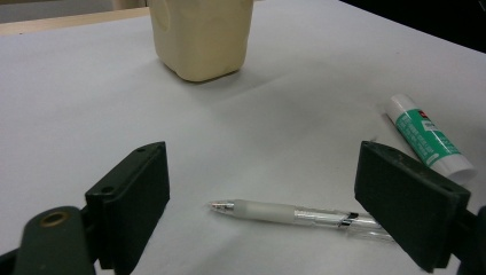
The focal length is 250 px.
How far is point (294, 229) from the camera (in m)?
0.16
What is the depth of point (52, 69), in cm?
25.6
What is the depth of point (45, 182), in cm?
16.2
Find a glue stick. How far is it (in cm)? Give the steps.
Position in the image: (426, 138)
Opposite edges: (390, 101), (465, 182)
Apparent size = √((465 - 390)² + (182 - 101)²) = 110 px
Actual size ≈ 9.6 cm
Distance from the camera = focal length × actual size / apparent size = 250 × 9.6 / 110 = 21.8 cm
